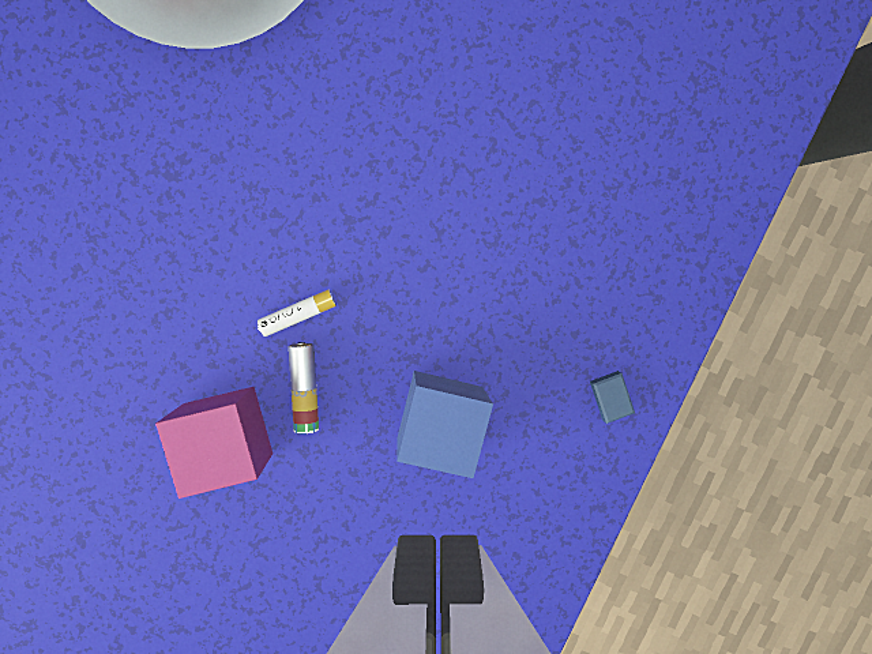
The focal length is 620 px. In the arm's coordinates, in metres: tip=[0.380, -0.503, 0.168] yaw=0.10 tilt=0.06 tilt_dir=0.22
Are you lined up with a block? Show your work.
Block: pixel (443, 424)
Spot straight below the gripper: (411, 355)
Gap right in the image: about 0.016 m
Gap up in the image: about -0.030 m
Image right, in the arm's axes = (cos(yaw), sin(yaw)) = (cos(0.10), sin(0.10)) = (0.995, 0.100)
Image up, in the arm's axes = (-sin(yaw), cos(yaw)) = (-0.100, 0.995)
Move = gap right * image right + gap up * image up = 0.016 * (0.995, 0.100) + (-0.030) * (-0.100, 0.995) = (0.019, -0.028) m
Goal = tip + move = (0.380, -0.503) + (0.019, -0.028) = (0.399, -0.531) m
Distance to move = sqrt(0.019^2 + (-0.028)^2) = 0.034 m
Lined up (within 0.02 m)? 0.034 >= 0.02, so no
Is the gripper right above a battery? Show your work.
Battery: pixel (303, 387)
Spot straight below the gripper: (411, 355)
Gap right in the image: about -0.061 m
Gap up in the image: about -0.015 m
Image right, in the arm's axes = (cos(yaw), sin(yaw)) = (cos(0.10), sin(0.10)) = (0.995, 0.100)
Image up, in the arm's axes = (-sin(yaw), cos(yaw)) = (-0.100, 0.995)
Move = gap right * image right + gap up * image up = -0.061 * (0.995, 0.100) + (-0.015) * (-0.100, 0.995) = (-0.059, -0.021) m
Goal = tip + move = (0.380, -0.503) + (-0.059, -0.021) = (0.321, -0.524) m
Distance to move = sqrt((-0.059)^2 + (-0.021)^2) = 0.063 m
Lined up (within 0.02 m)? 0.063 >= 0.02, so no
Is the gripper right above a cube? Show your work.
Cube: pixel (215, 442)
Spot straight below the gripper: (411, 355)
Gap right in the image: about -0.102 m
Gap up in the image: about -0.036 m
Image right, in the arm's axes = (cos(yaw), sin(yaw)) = (cos(0.10), sin(0.10)) = (0.995, 0.100)
Image up, in the arm's axes = (-sin(yaw), cos(yaw)) = (-0.100, 0.995)
Move = gap right * image right + gap up * image up = -0.102 * (0.995, 0.100) + (-0.036) * (-0.100, 0.995) = (-0.098, -0.046) m
Goal = tip + move = (0.380, -0.503) + (-0.098, -0.046) = (0.282, -0.549) m
Distance to move = sqrt((-0.098)^2 + (-0.046)^2) = 0.108 m
Lined up (within 0.02 m)? 0.108 >= 0.02, so no
